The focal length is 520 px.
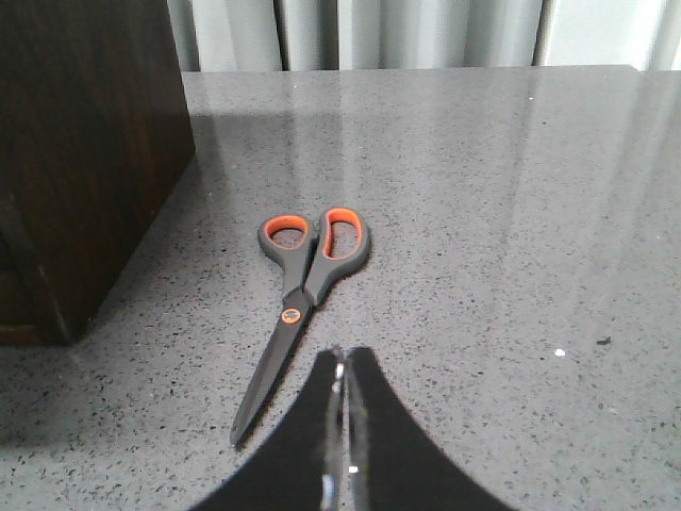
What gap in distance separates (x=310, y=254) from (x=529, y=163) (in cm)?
23.7

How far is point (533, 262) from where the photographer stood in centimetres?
34.6

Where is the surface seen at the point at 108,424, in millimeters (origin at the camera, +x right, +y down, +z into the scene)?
(-112, 85, 248)

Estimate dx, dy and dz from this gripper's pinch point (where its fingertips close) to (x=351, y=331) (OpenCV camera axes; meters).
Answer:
(0.003, 0.018, 0.179)

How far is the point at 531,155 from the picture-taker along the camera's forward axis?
18.81 inches

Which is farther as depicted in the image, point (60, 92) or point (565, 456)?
point (60, 92)

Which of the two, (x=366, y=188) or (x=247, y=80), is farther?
(x=247, y=80)

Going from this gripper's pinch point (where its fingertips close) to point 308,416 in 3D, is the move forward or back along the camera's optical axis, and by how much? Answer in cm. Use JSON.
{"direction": "back", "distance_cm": 3.4}

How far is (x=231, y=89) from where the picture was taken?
0.641m

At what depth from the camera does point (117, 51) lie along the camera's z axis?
0.326 meters

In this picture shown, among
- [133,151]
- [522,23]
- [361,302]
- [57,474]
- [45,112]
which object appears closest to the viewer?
[57,474]

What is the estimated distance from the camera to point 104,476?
0.226 metres

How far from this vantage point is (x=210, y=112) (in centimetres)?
58.1

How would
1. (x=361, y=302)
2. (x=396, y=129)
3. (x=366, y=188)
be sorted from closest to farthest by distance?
(x=361, y=302), (x=366, y=188), (x=396, y=129)

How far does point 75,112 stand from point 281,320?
0.515 ft

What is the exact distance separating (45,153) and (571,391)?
28.3 cm

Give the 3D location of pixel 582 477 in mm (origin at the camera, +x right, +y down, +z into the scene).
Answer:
(100, 98, 222)

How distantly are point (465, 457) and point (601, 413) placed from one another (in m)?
0.072

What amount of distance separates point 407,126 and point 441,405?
0.351 meters

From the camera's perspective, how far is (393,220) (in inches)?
15.43

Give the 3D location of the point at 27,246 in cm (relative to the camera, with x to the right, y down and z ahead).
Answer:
(-14.9, 0.1, 24.7)

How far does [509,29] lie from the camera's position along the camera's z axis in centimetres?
66.5

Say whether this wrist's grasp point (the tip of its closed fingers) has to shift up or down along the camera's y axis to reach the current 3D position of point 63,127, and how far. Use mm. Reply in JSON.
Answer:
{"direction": "up", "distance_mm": 92}

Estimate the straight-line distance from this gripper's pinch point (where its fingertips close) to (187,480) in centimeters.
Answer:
14.4

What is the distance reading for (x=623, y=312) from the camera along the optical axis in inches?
12.00

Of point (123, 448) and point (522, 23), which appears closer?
point (123, 448)

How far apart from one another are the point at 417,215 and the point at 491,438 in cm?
19.3
